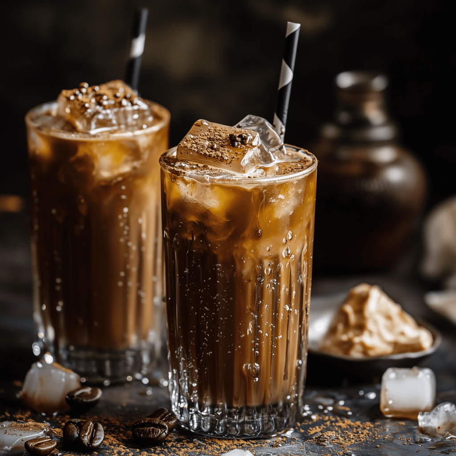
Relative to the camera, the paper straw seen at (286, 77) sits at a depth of 449 millimeters.
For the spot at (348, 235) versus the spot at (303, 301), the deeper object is the spot at (348, 235).
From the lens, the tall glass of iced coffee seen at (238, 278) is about 436 millimeters away.
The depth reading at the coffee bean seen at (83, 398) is 471 millimeters.
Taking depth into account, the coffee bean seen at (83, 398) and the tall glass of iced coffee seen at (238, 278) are 96 millimeters apart.
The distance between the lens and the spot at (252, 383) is 449 millimeters.
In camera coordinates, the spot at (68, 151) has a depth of 481 millimeters.
